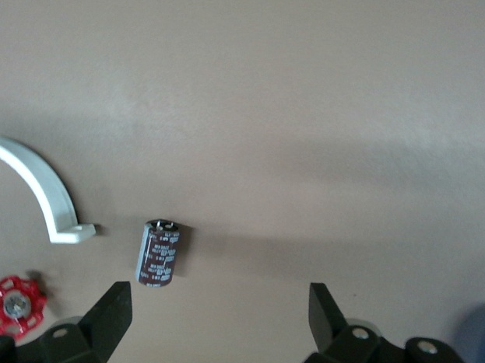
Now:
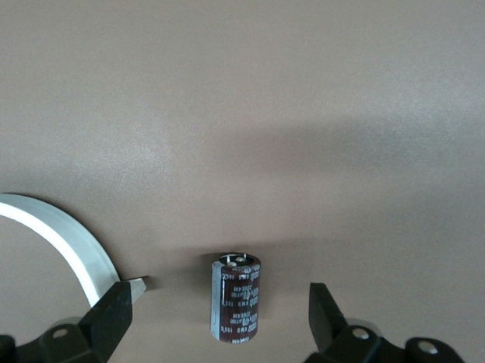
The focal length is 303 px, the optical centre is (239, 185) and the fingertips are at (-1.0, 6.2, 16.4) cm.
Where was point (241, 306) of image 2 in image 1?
[158, 260]
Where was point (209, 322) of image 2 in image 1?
[135, 267]
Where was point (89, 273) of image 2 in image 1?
[53, 212]
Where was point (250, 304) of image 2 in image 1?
[165, 260]
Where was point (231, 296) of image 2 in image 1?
[152, 251]
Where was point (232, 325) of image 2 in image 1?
[149, 272]
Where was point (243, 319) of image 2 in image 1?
[158, 269]
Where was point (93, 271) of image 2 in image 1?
[56, 212]
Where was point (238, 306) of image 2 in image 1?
[156, 259]
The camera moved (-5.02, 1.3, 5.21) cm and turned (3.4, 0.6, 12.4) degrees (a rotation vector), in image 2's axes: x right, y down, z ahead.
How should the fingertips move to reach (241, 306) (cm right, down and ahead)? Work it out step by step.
Same point in image 1: (158, 260)
Lens distortion: small
Without the rotation = (158, 260) rotated by (-3.4, -0.6, -12.4) degrees = (173, 296)
Disparity in x = 173 - 241 = -68 px
Pixels from centre = 173 - 239 = -66 px
Depth = (focal length * move right - pixels from centre * move ahead) / disparity = (303 * (-5.02) - (-66) * 5.21) / (-68) = (-1521.06 - (-343.86)) / (-68) = -1177.2 / (-68) = 17.3 cm
Right of the camera = (x - centre x) * depth / focal length = (241 - 239) * 17.3 / 303 = 0.1 cm
Down from the camera = (y - centre y) * depth / focal length = (306 - 185) * 17.3 / 303 = 6.9 cm
Offset = (right, down, depth) - fingertips = (0.1, 6.9, 17.3) - (-1.0, 6.2, 16.4) = (1.1, 0.7, 0.9) cm
Is that point where the fingertips would close? maybe
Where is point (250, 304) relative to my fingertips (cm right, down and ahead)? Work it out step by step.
Same point in image 1: (165, 260)
Lens distortion: small
Without the rotation = (165, 260) rotated by (-3.4, -0.6, -12.4) degrees = (180, 294)
Disparity in x = 180 - 250 = -70 px
Pixels from centre = 180 - 239 = -59 px
Depth = (focal length * move right - pixels from centre * move ahead) / disparity = (303 * (-5.02) - (-59) * 5.21) / (-70) = (-1521.06 - (-307.39)) / (-70) = -1213.67 / (-70) = 17.3 cm
Right of the camera = (x - centre x) * depth / focal length = (250 - 239) * 17.3 / 303 = 0.6 cm
Down from the camera = (y - centre y) * depth / focal length = (304 - 185) * 17.3 / 303 = 6.8 cm
Offset = (right, down, depth) - fingertips = (0.6, 6.8, 17.3) - (-1.0, 6.2, 16.4) = (1.6, 0.6, 0.9) cm
Is that point where the fingertips would close? maybe
